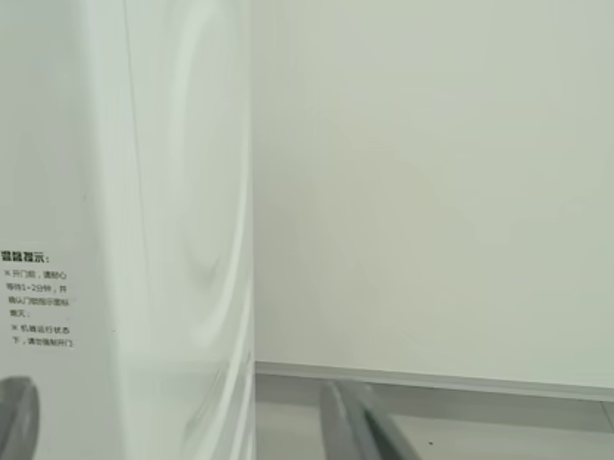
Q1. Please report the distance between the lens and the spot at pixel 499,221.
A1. 92.2cm

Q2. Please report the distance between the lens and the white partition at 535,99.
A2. 88.0cm

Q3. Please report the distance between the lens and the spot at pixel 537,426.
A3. 106.0cm

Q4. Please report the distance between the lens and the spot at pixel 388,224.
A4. 92.8cm

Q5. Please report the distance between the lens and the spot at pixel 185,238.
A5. 43.8cm

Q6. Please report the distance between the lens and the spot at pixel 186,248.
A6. 43.9cm

